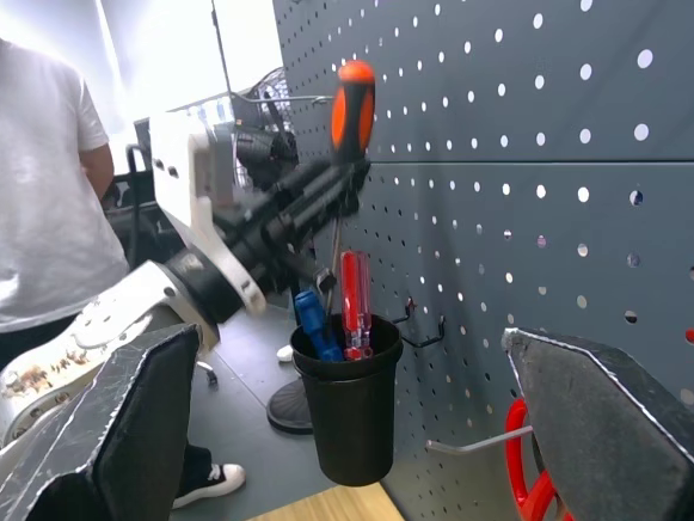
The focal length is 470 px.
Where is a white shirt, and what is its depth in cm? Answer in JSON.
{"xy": [31, 250], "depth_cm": 96.1}
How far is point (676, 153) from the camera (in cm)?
16.5
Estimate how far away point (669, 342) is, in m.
0.183
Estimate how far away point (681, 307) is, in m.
0.176
